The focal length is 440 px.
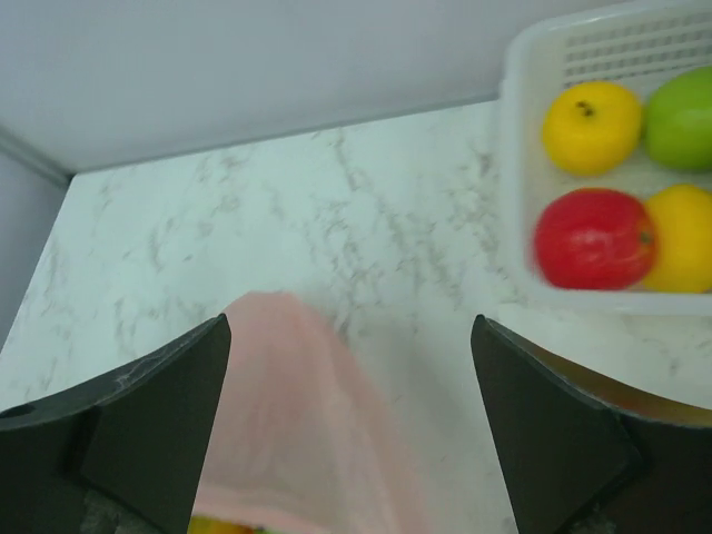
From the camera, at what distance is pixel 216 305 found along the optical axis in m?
0.506

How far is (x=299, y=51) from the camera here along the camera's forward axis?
18.86 inches

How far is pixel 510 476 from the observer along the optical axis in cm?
11.6

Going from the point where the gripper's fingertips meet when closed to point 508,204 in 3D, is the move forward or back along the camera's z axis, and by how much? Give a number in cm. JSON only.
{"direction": "forward", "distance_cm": 17.2}

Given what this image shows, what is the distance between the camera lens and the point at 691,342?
1.095 feet

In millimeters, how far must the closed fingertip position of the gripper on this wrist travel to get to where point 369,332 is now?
282

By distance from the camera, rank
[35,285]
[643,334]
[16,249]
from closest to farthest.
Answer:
1. [643,334]
2. [35,285]
3. [16,249]

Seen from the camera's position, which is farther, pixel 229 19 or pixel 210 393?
pixel 229 19

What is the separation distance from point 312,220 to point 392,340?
0.580ft

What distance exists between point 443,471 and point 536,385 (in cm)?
29.6

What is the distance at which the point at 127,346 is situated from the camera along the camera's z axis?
1.727 ft

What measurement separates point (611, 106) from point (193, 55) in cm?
43.6

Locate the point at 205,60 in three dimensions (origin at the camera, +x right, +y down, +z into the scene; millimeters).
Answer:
(-173, -241, 502)

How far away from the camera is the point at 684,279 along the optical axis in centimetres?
30.5

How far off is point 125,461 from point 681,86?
0.433m

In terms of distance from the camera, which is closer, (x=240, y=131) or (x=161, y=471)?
(x=161, y=471)

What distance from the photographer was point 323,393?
296 mm

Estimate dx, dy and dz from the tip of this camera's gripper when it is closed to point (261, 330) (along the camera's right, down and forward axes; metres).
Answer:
(-0.072, 0.030, 0.201)

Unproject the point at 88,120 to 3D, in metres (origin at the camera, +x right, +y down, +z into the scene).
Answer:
(-0.380, -0.211, 0.615)

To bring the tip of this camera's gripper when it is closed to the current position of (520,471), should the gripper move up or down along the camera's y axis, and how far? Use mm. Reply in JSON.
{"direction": "down", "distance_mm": 30}

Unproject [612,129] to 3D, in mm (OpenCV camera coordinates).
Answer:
(210, -113, 351)

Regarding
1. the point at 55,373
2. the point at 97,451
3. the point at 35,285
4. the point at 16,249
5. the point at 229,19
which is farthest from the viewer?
the point at 16,249

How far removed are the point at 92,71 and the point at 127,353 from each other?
1.143ft

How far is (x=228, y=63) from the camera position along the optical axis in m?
0.502

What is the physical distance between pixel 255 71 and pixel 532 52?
0.308 meters

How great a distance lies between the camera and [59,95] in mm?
573

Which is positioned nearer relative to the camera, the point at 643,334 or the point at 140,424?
the point at 140,424
